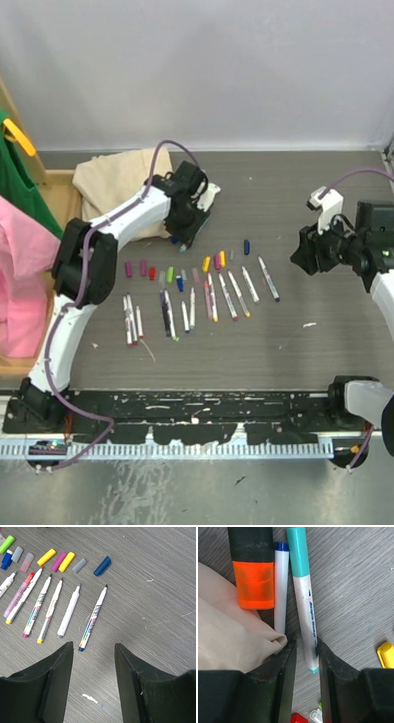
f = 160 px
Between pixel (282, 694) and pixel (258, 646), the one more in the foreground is pixel (282, 694).
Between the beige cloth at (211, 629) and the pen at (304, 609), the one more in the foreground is the beige cloth.
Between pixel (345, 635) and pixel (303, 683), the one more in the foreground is pixel (345, 635).
